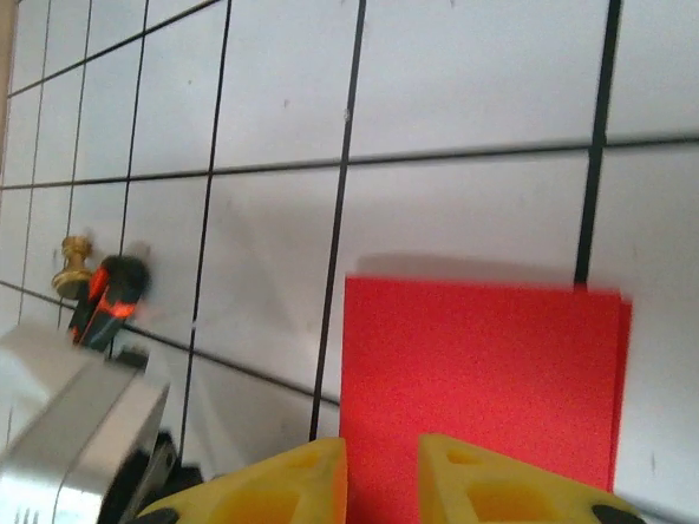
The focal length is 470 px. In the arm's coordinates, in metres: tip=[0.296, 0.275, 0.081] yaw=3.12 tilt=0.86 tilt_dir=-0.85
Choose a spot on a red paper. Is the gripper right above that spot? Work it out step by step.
Red paper: pixel (510, 371)
Spot straight below the gripper: (515, 416)
Offset right in the picture ≈ 0.000 m
Offset up in the picture ≈ 0.015 m
Picture right, in the arm's axes = (cos(yaw), sin(yaw)) = (cos(3.12), sin(3.12)) = (-1.000, 0.022)
Picture up, in the arm's axes = (-sin(yaw), cos(yaw)) = (-0.022, -1.000)
Move = offset right * picture right + offset up * picture up = 0.000 * (-1.000, 0.022) + 0.015 * (-0.022, -1.000) = (0.000, -0.015) m
Target = tip + move = (0.296, 0.275) + (0.000, -0.015) = (0.296, 0.260) m
Distance to move = sqrt(0.000^2 + (-0.015)^2) = 0.015 m
Lined up (within 0.02 m)? 0.015 < 0.02, so yes
